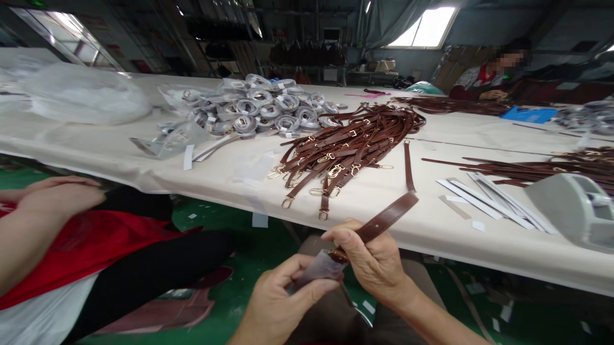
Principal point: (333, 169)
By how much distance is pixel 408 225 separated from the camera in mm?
370

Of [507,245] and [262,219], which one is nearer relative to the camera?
[507,245]

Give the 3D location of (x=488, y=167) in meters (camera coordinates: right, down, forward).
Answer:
(0.545, -0.010, 0.544)

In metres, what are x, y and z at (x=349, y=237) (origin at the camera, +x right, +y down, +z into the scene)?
(0.016, 0.092, 0.158)

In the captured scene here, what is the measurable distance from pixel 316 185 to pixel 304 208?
0.086m

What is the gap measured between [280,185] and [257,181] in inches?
3.00

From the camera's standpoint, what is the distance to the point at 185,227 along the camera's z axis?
103.3cm

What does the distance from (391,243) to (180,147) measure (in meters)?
0.761

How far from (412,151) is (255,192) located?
0.603 metres

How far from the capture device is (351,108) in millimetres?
1102

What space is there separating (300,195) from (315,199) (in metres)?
0.044

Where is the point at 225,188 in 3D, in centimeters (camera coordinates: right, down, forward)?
(-32.3, 7.3, 46.1)

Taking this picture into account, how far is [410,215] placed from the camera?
15.24 inches

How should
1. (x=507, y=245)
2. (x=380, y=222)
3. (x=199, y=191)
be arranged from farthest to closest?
(x=199, y=191) > (x=507, y=245) > (x=380, y=222)

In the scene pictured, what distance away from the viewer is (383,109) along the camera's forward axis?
98.5cm

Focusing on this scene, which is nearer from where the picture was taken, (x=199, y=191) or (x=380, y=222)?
(x=380, y=222)

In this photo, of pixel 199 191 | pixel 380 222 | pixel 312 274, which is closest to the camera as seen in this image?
pixel 380 222

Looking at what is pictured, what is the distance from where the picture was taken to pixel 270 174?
0.481m

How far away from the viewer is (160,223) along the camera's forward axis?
71.1 cm

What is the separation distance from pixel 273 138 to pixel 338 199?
0.479 metres

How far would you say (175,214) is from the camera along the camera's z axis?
111.4 centimetres

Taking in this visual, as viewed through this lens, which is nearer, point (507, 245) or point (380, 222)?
point (380, 222)

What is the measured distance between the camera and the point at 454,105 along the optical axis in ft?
3.780
